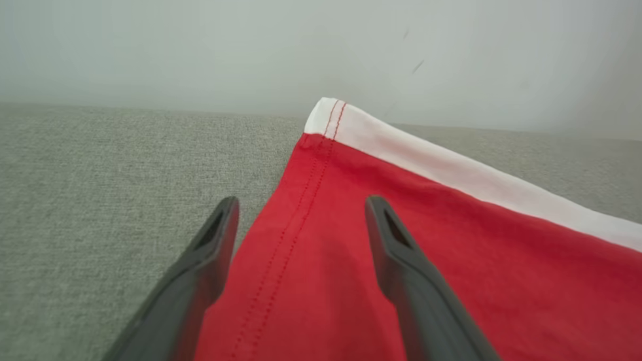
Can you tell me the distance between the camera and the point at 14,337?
77mm

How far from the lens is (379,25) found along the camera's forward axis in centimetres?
35.8

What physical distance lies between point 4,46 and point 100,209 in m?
0.287

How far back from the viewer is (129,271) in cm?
10.1

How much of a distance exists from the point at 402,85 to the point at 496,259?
308 mm

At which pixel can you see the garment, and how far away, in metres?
(468, 288), 0.130 metres

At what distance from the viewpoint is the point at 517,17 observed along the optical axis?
0.390 m

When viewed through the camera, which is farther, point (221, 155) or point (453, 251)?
point (221, 155)

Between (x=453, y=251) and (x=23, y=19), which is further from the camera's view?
(x=23, y=19)

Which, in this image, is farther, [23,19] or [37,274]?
[23,19]

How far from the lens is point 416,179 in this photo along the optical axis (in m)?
0.159

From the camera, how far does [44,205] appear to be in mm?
114

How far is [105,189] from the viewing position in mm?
130

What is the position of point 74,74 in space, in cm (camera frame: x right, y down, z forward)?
(-24.6, -10.7, 29.8)

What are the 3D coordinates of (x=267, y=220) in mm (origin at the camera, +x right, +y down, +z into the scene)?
(-24, 18, 137)

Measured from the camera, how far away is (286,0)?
0.319 meters

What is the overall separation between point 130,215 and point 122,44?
0.259m

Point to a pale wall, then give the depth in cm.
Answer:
[272,14], 32.4 cm

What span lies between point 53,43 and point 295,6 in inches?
9.24
